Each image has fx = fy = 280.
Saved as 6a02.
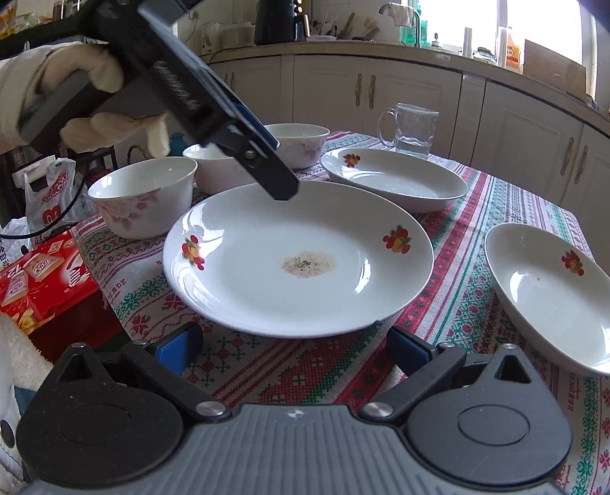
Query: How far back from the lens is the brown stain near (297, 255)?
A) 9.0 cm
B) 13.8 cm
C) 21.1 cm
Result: C
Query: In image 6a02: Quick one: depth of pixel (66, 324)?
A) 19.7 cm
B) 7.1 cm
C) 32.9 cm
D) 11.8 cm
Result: C
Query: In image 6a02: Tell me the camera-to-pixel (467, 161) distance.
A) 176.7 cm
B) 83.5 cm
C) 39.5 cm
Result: B
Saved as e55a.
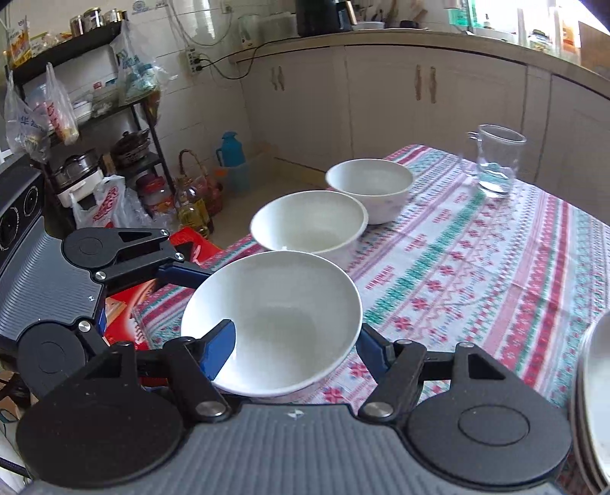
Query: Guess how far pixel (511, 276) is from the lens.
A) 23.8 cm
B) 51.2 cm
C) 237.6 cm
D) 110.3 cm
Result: A
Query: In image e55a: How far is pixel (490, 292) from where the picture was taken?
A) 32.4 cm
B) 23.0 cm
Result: B
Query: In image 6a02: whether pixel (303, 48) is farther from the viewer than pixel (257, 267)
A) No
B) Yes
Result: B
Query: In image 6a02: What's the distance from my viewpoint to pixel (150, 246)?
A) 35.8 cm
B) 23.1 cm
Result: B
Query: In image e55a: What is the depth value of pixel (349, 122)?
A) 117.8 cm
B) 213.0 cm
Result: A
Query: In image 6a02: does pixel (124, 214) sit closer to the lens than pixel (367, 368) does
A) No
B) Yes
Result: A
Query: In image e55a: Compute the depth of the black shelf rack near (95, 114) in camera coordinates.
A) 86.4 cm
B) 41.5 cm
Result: A
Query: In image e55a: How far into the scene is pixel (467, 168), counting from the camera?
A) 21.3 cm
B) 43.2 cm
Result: B
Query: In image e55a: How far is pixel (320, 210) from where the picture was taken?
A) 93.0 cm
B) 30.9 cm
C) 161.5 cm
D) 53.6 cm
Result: B
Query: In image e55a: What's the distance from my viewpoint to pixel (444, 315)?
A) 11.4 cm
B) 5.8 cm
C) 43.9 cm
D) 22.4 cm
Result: D
